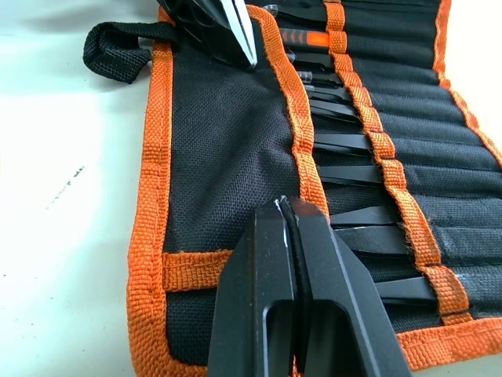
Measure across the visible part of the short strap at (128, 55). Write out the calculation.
Real span ≈ 2.7 cm
Endpoints: (128, 83), (129, 23)
Span in pixels = √((129 - 128)² + (83 - 23)²) = 60 px
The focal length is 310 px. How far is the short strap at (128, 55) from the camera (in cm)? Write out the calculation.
Distance = focal length × real span / span in pixels = 310 × 2.7 / 60 = 13.9 cm
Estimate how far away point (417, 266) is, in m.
0.100
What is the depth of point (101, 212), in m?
0.105
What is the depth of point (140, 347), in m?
0.075
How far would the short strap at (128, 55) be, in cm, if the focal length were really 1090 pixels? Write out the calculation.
Distance = focal length × real span / span in pixels = 1090 × 2.7 / 60 = 49.0 cm
